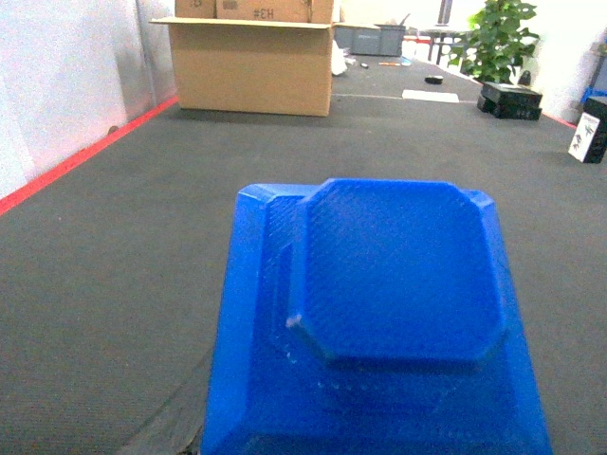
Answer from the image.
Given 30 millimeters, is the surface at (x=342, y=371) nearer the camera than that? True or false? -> False.
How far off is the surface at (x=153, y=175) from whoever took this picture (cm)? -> 73.9 centimeters.
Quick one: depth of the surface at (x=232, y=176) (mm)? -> 747 millimeters.
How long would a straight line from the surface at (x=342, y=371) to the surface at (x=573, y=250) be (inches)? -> 24.1 inches.
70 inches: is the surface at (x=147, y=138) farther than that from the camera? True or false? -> False.
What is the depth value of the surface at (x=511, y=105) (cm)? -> 122.4 centimeters.
